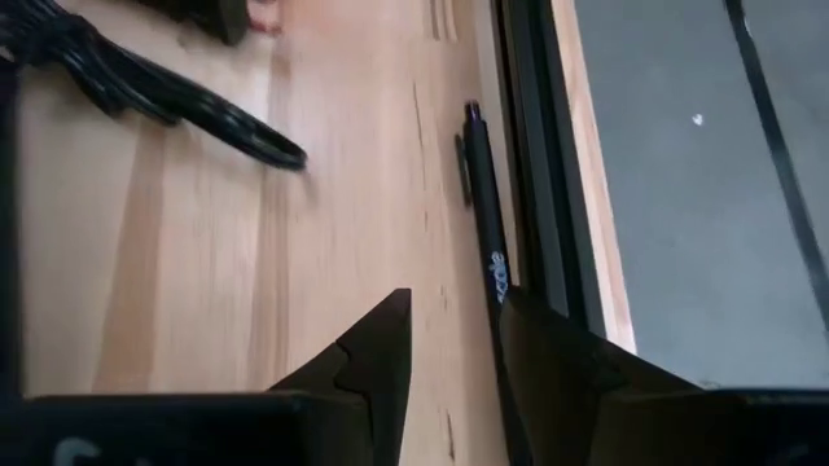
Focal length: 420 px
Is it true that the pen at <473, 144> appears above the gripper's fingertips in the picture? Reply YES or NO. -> YES.
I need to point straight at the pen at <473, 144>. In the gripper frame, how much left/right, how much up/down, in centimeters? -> It's 1.0 cm right and 2.9 cm up.
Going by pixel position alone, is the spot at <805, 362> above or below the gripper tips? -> In the 2D image, the spot at <805, 362> is below the gripper tips.
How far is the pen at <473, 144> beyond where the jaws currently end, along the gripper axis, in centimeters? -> Around 7.7 cm to go.
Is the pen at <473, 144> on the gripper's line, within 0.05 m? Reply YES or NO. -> YES.
